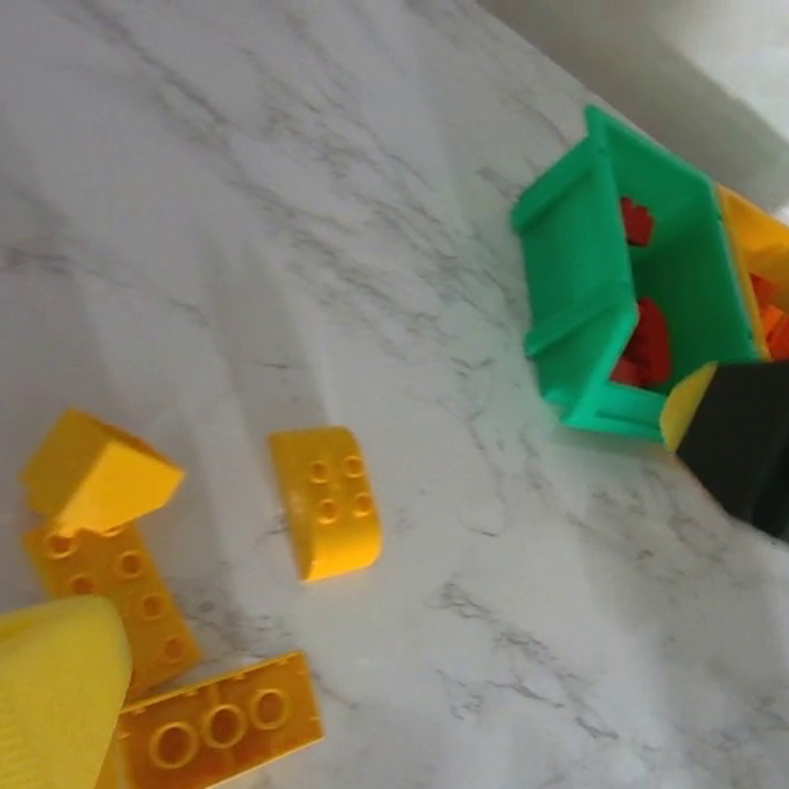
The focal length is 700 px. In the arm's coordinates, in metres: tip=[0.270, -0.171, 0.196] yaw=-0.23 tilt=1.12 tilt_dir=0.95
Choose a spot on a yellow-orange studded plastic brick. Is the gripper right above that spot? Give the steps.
Yellow-orange studded plastic brick: at (199, 735)
Going straight down, the gripper lands at: (146, 702)
Error right in the image ≈ 0.019 m
Error up in the image ≈ -0.009 m
Image right, in the arm's axes = (cos(yaw), sin(yaw)) = (cos(-0.23), sin(-0.23)) = (0.974, -0.228)
Image up, in the arm's axes = (-sin(yaw), cos(yaw)) = (0.228, 0.974)
Move = error right · image right + error up · image up = 0.019 · (0.974, -0.228) + (-0.009) · (0.228, 0.974) = (0.016, -0.013) m
Goal = tip + move = (0.270, -0.171) + (0.016, -0.013) = (0.286, -0.184) m
Distance to move = √(0.016² + (-0.013)²) = 0.021 m
Lined up (within 0.02 m)? 0.021 ≥ 0.02, so no
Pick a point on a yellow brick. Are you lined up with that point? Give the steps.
Yellow brick: at (92, 476)
Going straight down, the gripper lands at: (146, 702)
Error right in the image ≈ -0.033 m
Error up in the image ≈ 0.062 m
Image right, in the arm's axes = (cos(yaw), sin(yaw)) = (cos(-0.23), sin(-0.23)) = (0.974, -0.228)
Image up, in the arm's axes = (-sin(yaw), cos(yaw)) = (0.228, 0.974)
Move = error right · image right + error up · image up = -0.033 · (0.974, -0.228) + 0.062 · (0.228, 0.974) = (-0.018, 0.068) m
Goal = tip + move = (0.270, -0.171) + (-0.018, 0.068) = (0.252, -0.103) m
Distance to move = √((-0.018)² + 0.068²) = 0.070 m
Lined up (within 0.02 m)? 0.070 ≥ 0.02, so no
